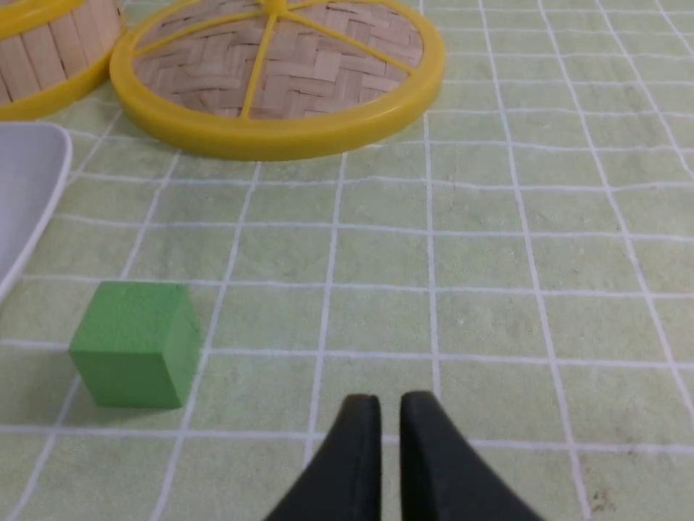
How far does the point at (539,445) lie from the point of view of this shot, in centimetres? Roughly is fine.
About 24 cm.
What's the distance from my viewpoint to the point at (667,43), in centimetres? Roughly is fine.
About 47 cm.
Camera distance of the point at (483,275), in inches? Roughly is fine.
About 12 in.
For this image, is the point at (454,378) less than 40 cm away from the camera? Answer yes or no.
Yes.
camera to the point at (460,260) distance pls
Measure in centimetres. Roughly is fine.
About 32 cm.
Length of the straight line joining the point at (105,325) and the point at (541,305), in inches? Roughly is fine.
About 7 in.
